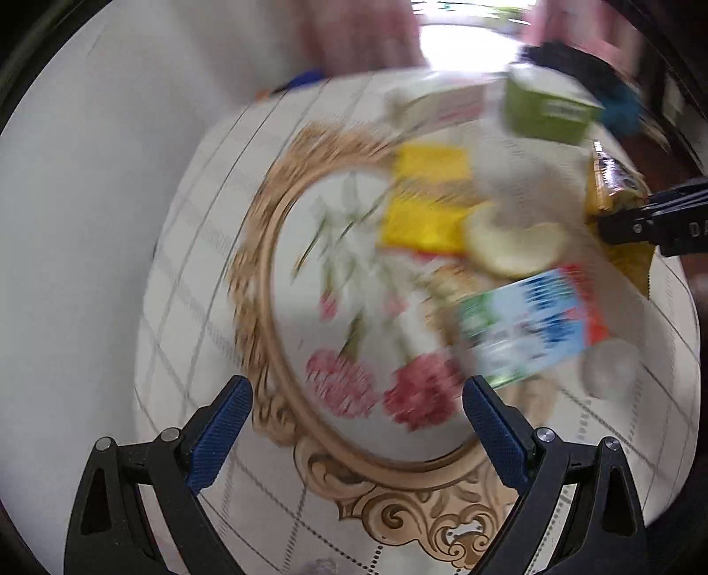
### Locate the table and estimate the distance from the camera (mm).
186,309, 181 mm

### Along the viewing direction, how far away is point 333,134? Answer in mm. Leave out the unit.
212

### Do you see a blue carton anywhere?
Yes

### What's the distance from my viewpoint to point 423,334? Answer in mm. Leave out the unit.
141

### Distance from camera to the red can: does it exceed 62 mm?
Not in this picture

